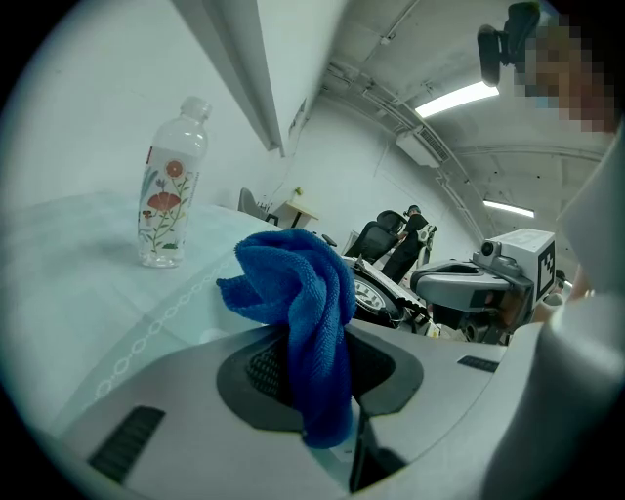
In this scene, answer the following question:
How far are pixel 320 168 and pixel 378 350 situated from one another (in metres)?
3.01

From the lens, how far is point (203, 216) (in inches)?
15.11

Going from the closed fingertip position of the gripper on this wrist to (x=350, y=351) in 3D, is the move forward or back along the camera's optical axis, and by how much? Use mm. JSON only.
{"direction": "back", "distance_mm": 23}

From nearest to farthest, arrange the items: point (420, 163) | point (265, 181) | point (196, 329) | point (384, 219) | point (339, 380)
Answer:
point (339, 380) → point (196, 329) → point (384, 219) → point (265, 181) → point (420, 163)

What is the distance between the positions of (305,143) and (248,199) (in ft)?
6.75

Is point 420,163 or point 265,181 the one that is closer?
point 265,181

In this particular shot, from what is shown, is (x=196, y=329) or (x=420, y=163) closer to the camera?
(x=196, y=329)

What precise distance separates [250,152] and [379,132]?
2831mm

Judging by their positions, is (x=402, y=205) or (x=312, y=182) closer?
(x=312, y=182)

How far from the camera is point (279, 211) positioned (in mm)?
2758

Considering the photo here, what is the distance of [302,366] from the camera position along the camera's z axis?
0.08 metres

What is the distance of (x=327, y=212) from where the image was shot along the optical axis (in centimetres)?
288.0

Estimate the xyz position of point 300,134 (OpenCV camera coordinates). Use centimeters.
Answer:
(-24.7, -217.9, 236.9)

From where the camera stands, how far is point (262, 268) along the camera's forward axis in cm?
9.7

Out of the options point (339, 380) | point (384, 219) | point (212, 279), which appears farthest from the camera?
point (384, 219)

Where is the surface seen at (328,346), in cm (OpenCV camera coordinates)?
(0.9, 5.7, 7.7)

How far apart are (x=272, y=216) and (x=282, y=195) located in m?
1.37

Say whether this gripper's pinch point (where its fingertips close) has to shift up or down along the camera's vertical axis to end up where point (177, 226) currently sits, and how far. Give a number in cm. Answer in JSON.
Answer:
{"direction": "up", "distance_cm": 8.5}

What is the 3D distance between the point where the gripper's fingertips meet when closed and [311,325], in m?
0.03

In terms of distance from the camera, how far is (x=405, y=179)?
2.88m

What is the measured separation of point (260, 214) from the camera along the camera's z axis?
143.3 cm

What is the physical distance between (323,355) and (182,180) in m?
0.23

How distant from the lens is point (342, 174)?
2.69m

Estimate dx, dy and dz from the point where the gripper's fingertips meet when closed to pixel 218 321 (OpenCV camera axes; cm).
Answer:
(-12.3, 3.4, 3.9)

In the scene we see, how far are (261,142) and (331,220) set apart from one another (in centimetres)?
192.1

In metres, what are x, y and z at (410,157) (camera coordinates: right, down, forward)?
(2.256, -2.128, 2.730)

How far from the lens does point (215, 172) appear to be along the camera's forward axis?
845mm
